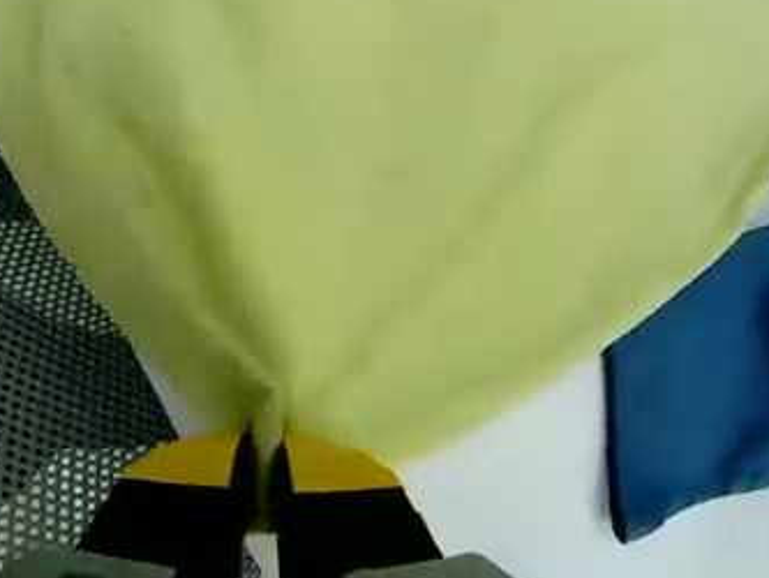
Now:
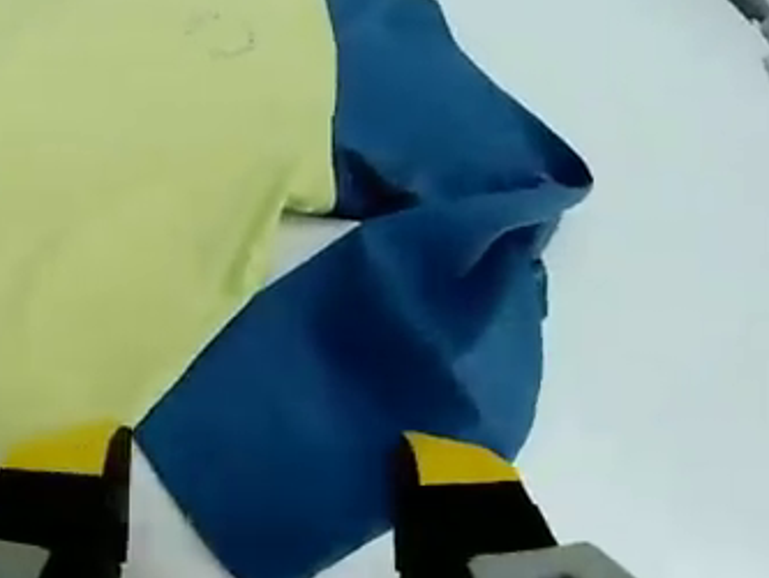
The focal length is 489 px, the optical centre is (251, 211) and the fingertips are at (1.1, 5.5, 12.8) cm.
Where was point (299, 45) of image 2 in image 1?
out of view
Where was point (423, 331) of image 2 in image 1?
out of view
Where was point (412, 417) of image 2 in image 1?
out of view
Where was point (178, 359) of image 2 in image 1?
[678, 276]
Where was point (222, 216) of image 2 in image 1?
[727, 147]
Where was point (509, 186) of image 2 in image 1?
out of view
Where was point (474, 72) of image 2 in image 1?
out of view
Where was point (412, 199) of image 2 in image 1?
out of view
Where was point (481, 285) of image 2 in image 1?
out of view
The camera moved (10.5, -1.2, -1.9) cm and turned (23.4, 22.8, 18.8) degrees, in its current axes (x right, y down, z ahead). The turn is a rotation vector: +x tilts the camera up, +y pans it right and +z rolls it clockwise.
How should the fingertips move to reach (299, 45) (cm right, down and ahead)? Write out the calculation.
In image 1: out of view, so can't triangulate
Estimated depth ≈ 22.7 cm
Right of the camera ≈ 2.3 cm
Down from the camera ≈ -8.1 cm
From the fingertips = (right, down, depth) - fingertips = (2.3, -8.1, 22.7) - (1.1, 5.5, 12.8) = (1.2, -13.6, 9.9) cm
Would the fingertips close on that exact spot? no
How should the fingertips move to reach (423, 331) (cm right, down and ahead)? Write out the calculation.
In image 1: out of view, so can't triangulate
Estimated depth ≈ 14.3 cm
Right of the camera ≈ 5.4 cm
Down from the camera ≈ 3.8 cm
From the fingertips = (right, down, depth) - fingertips = (5.4, 3.8, 14.3) - (1.1, 5.5, 12.8) = (4.3, -1.7, 1.5) cm
Would the fingertips close on that exact spot? no
